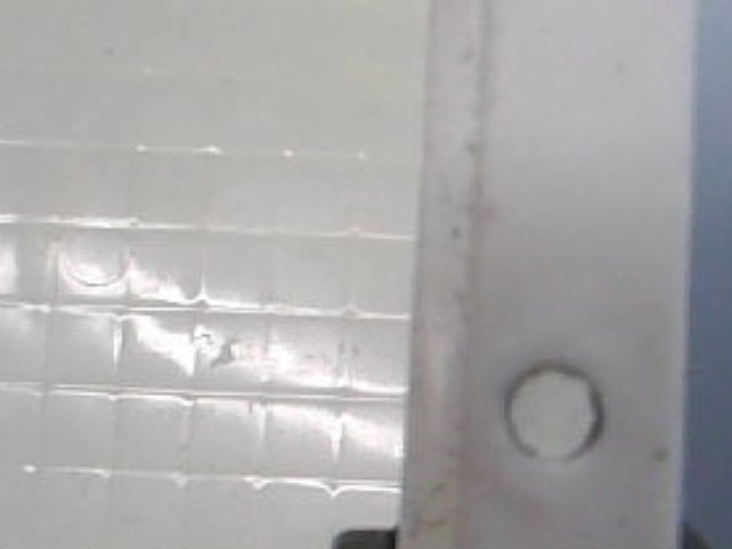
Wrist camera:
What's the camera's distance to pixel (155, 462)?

27.7 in

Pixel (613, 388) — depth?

3.3 in

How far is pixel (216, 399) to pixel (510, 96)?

25.5 in

